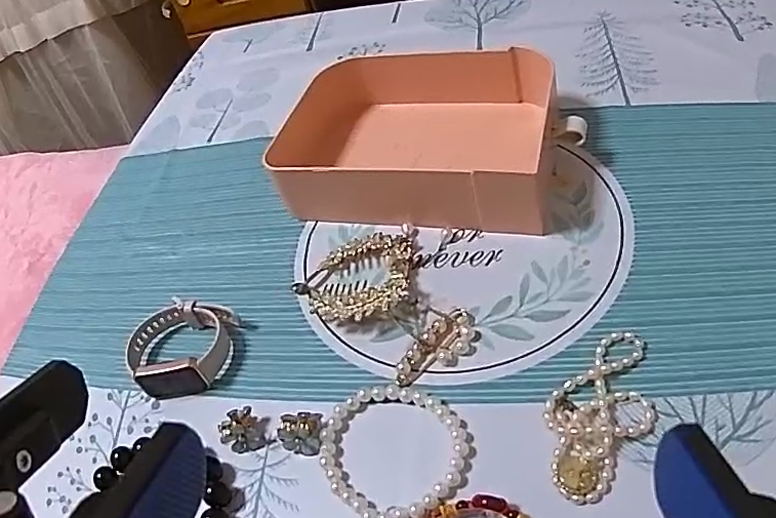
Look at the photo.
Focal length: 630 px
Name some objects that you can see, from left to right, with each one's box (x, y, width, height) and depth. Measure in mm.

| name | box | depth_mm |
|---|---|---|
| fitness tracker watch | [127, 300, 113, 100] | 327 |
| pearl necklace | [544, 331, 112, 174] | 279 |

